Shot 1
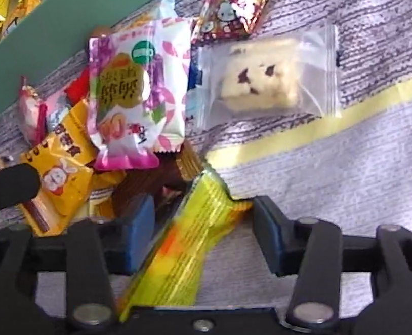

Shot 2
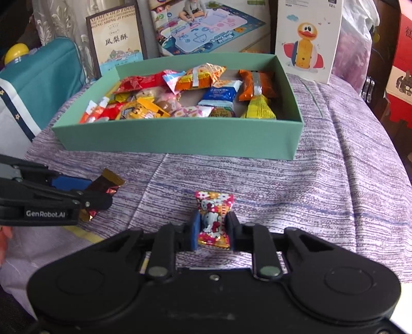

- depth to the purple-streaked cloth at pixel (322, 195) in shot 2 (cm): 18.6
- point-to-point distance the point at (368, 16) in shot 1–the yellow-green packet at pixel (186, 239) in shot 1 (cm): 13.9
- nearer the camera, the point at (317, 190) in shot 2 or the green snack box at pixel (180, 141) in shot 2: point at (317, 190) in shot 2
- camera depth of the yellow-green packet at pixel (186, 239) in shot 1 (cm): 13.7
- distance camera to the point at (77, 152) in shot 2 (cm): 27.2
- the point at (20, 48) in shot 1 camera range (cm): 26.6
